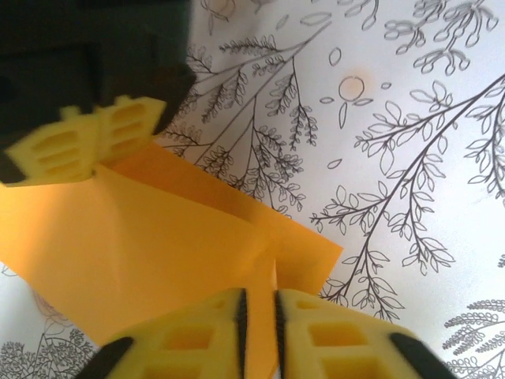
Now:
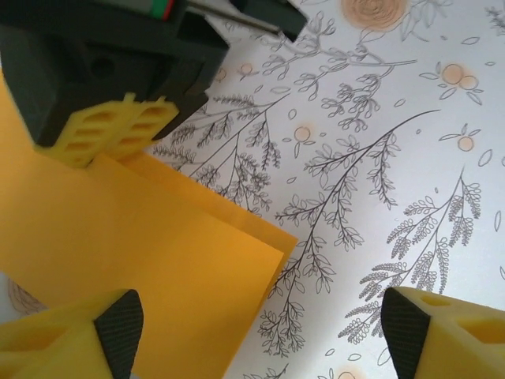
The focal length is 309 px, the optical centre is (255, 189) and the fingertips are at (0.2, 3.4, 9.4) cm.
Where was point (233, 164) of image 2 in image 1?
[249, 143]
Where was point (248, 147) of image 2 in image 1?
[269, 116]
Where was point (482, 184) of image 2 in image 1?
out of view
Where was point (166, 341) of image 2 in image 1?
out of view
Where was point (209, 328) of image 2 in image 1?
out of view
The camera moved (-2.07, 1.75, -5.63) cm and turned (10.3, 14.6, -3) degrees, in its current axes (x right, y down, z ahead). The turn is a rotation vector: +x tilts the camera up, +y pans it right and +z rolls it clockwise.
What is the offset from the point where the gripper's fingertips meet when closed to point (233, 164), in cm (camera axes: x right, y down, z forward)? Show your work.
Same point in image 1: (249, 143)
Lens distortion: small
Corrected for the turn = (249, 143) rotated by (-10.3, -14.6, 3) degrees = (169, 196)
Shift in x = 169 - 233 = -64 px
Pixels from centre = 169 - 255 = -86 px
Depth = (focal length · move right - pixels from centre · move ahead) / shift = (309 · (-2.07) - (-86) · (-5.63)) / (-64) = (-639.63 - 484.18) / (-64) = -1123.81 / (-64) = 17.6 cm
Right of the camera = (x - centre x) · depth / focal length = (233 - 255) · 17.6 / 309 = -1.3 cm
Down from the camera = (y - centre y) · depth / focal length = (164 - 189) · 17.6 / 309 = -1.4 cm
From the fingertips = (right, down, depth) - fingertips = (-1.3, -1.4, 17.6) - (0.2, 3.4, 9.4) = (-1.5, -4.8, 8.2) cm
If I closed now, would that point be between the fingertips? no
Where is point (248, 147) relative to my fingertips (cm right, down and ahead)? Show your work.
Same point in image 1: (269, 116)
Lens distortion: small
Corrected for the turn = (269, 116) rotated by (-10.3, -14.6, 3) degrees = (192, 171)
Shift in x = 192 - 248 = -56 px
Pixels from centre = 192 - 255 = -63 px
Depth = (focal length · move right - pixels from centre · move ahead) / shift = (309 · (-2.07) - (-63) · (-5.63)) / (-56) = (-639.63 - 354.69) / (-56) = -994.32 / (-56) = 17.8 cm
Right of the camera = (x - centre x) · depth / focal length = (248 - 255) · 17.8 / 309 = -0.4 cm
Down from the camera = (y - centre y) · depth / focal length = (147 - 189) · 17.8 / 309 = -2.4 cm
From the fingertips = (right, down, depth) - fingertips = (-0.4, -2.4, 17.8) - (0.2, 3.4, 9.4) = (-0.6, -5.8, 8.4) cm
If I closed now, would that point be between the fingertips? no
